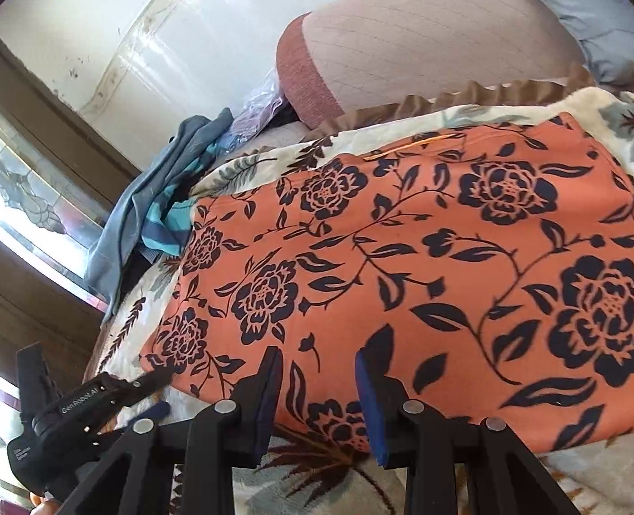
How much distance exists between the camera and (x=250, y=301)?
0.23 meters

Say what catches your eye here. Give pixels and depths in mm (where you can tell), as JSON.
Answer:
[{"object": "pink bolster", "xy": [402, 46], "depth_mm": 331}, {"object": "window", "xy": [16, 196]}]

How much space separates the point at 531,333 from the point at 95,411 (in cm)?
27.8

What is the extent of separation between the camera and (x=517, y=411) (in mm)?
95

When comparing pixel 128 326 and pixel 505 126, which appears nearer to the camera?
pixel 505 126

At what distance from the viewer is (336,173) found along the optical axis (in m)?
0.28

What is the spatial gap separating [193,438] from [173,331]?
0.794ft

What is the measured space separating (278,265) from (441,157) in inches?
6.89

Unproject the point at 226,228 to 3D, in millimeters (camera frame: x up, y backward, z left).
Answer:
(38, -337, 112)

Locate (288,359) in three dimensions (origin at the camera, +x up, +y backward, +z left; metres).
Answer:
(-0.068, -0.178, 0.019)

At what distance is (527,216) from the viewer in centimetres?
15.5

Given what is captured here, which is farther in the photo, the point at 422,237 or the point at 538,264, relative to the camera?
the point at 422,237

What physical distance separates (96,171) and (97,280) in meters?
0.64

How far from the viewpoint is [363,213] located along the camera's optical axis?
0.817ft

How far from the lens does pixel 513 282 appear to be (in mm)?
136

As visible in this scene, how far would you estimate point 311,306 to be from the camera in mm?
190

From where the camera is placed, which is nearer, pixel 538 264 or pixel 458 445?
pixel 458 445

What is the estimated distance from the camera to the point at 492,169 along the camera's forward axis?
0.19 m
